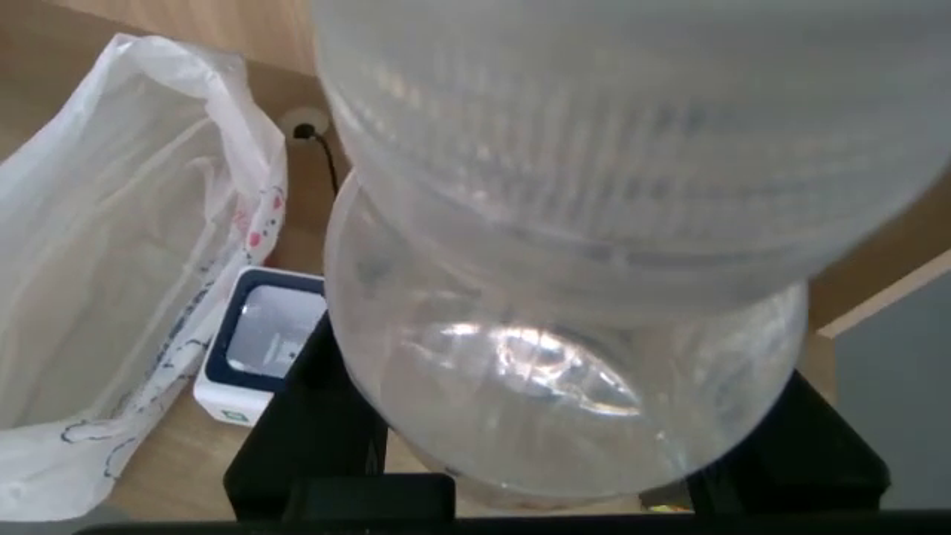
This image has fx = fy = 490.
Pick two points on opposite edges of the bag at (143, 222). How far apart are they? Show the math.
Actual size ≈ 32.2 cm
Opposite edges: (143, 39), (143, 439)
Size in pixels = 439 - 39 = 400 px
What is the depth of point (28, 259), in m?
0.395
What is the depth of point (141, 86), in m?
0.428
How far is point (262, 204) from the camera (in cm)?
42.9
